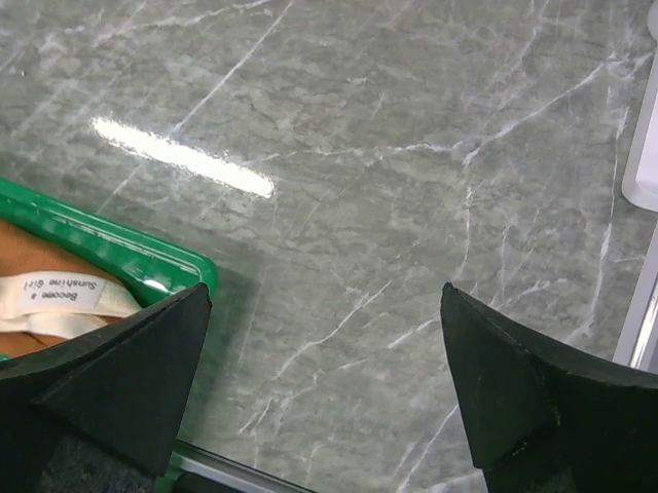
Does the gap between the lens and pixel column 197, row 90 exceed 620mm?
nope
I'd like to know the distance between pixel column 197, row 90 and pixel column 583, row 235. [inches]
14.7in
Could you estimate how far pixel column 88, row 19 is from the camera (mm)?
370mm
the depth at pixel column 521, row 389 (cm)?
8.2cm
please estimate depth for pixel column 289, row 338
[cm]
35.4cm
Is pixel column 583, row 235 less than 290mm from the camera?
nope
